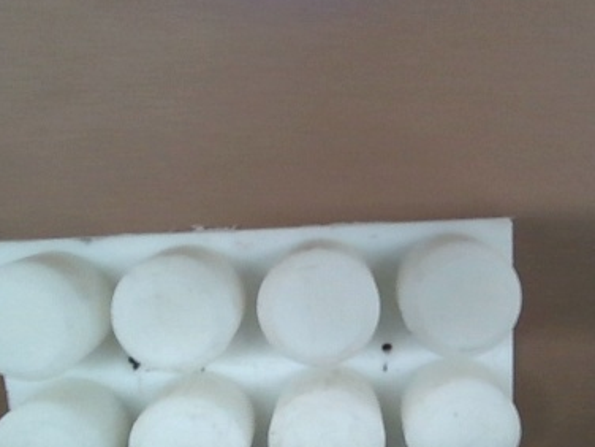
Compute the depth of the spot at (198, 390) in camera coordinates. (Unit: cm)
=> 14.4 cm.
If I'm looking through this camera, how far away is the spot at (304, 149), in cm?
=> 15.7 cm.
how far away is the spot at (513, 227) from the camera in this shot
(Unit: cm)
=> 15.5 cm.
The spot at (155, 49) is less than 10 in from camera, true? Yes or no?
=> Yes.
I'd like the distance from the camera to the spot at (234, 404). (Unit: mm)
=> 143 mm.
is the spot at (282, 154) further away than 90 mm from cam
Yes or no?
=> Yes.
